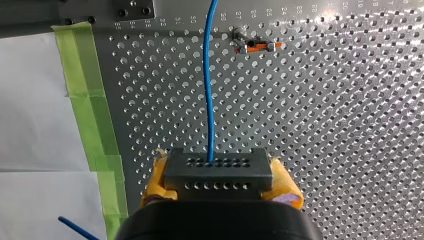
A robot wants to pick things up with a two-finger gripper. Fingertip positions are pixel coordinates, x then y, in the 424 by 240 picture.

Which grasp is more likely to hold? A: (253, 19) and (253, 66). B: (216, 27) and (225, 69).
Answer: A

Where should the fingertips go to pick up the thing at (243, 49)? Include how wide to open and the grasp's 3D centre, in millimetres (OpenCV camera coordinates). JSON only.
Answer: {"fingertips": [[253, 25], [253, 60]], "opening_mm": 31, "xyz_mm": [38, -79, 281]}

